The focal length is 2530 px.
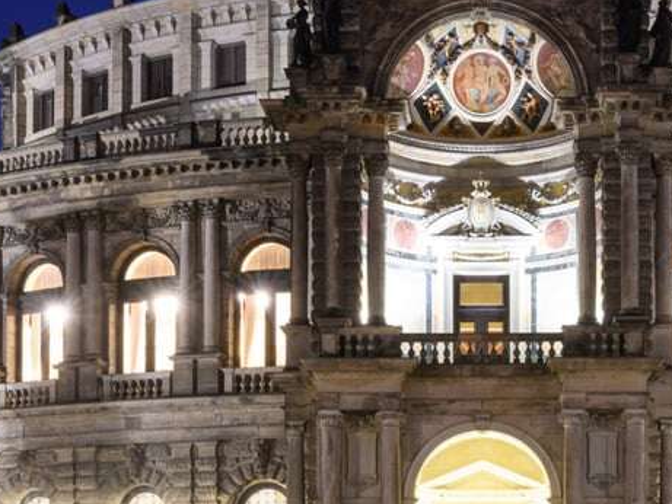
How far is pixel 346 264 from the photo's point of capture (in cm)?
6299

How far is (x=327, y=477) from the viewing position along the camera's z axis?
202 feet

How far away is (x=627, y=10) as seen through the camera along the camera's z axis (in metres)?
64.0

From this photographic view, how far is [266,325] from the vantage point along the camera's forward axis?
73.1m

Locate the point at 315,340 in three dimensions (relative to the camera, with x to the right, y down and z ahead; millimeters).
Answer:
(-506, 2173, 62583)

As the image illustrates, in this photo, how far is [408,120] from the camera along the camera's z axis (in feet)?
222

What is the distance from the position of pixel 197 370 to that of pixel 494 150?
1105cm

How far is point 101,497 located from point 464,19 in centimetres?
1861

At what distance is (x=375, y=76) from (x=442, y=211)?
7.20 m

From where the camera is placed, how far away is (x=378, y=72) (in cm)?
6398

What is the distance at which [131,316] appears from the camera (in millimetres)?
74842

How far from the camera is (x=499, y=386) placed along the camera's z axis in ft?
205

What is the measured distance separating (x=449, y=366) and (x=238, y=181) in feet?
41.3

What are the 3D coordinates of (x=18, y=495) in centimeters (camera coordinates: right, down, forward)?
(-950, 732, 7549)

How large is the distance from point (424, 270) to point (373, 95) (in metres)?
8.51

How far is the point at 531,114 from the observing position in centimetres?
6759

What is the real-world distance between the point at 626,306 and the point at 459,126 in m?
7.75

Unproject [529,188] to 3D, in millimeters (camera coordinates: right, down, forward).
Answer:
(5268, -1733, 69471)

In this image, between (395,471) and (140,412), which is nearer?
(395,471)
